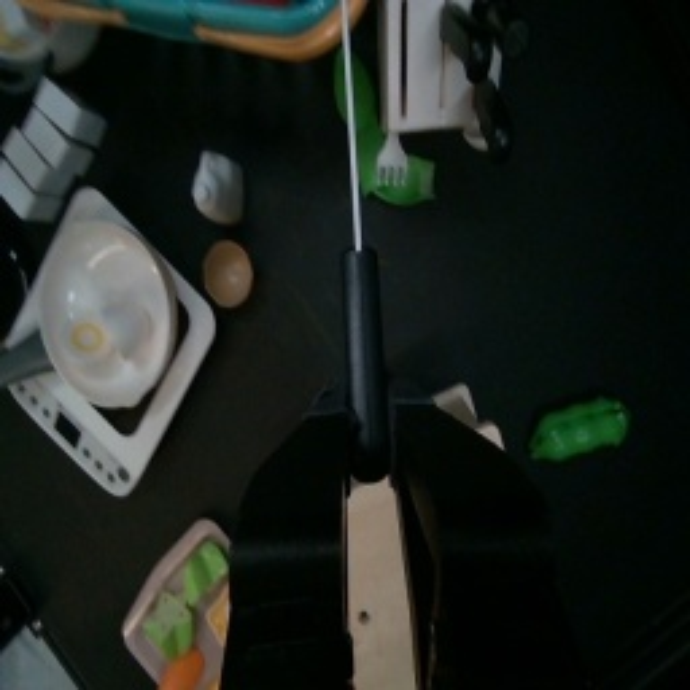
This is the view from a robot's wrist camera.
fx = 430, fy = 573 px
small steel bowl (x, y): not in view
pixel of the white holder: column 432, row 76
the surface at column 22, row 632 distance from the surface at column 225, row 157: 43.6 centimetres
